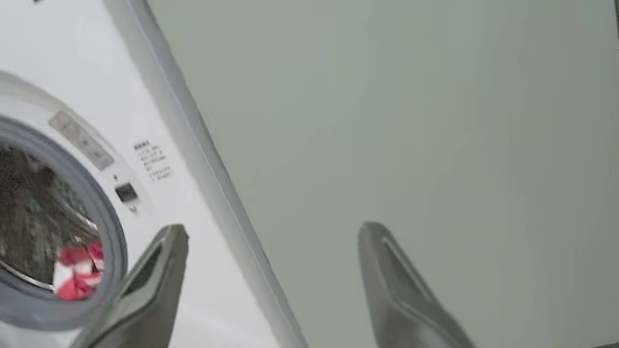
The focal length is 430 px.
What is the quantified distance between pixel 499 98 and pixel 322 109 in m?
0.18

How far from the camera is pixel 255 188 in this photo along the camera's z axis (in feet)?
1.67

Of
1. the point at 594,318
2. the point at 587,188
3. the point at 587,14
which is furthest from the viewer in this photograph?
the point at 594,318

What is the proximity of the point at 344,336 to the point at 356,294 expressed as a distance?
0.239ft

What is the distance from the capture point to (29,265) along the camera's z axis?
695 millimetres

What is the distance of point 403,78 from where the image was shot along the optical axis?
458mm

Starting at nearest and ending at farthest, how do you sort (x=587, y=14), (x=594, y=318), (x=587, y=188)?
(x=587, y=14) < (x=587, y=188) < (x=594, y=318)

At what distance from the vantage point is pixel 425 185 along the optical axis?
50.1cm

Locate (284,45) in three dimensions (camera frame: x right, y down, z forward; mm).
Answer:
(-25, -131, 449)

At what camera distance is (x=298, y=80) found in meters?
0.46

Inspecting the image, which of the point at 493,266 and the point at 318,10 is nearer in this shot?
the point at 318,10

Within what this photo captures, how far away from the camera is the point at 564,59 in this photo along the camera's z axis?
0.45 m

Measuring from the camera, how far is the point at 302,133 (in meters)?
0.48

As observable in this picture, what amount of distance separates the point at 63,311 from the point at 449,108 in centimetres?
63.5

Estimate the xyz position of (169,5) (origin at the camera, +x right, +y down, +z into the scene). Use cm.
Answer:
(-14.2, -17.1, 43.7)

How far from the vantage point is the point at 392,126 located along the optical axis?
0.48 meters

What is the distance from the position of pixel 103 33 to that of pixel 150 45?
0.158 ft

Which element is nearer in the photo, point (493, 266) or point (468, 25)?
point (468, 25)

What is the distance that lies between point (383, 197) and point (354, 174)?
4.5 centimetres

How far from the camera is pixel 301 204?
51.6cm

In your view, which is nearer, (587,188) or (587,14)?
(587,14)

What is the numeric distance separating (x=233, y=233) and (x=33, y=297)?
413 mm

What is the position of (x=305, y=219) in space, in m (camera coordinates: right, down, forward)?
(-0.005, 0.057, 0.523)
